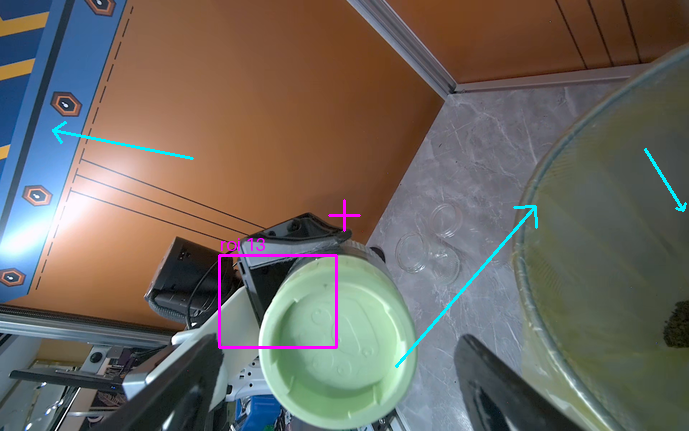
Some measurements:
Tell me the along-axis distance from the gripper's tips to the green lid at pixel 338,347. 0.017 m.
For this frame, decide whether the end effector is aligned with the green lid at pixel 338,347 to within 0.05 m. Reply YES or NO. YES.
